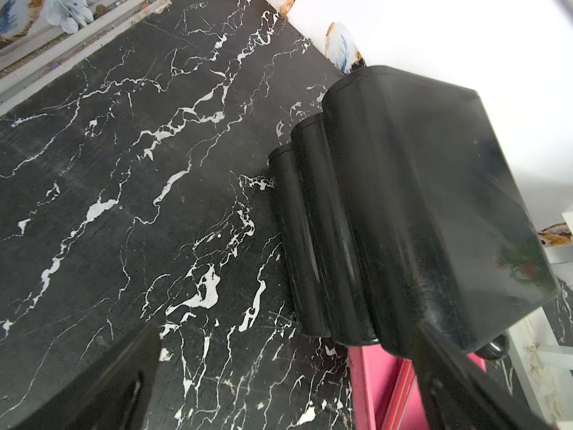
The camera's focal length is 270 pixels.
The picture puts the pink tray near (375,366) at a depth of 0.233 metres.
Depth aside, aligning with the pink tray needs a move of 0.077 metres to the right and 0.148 metres down.
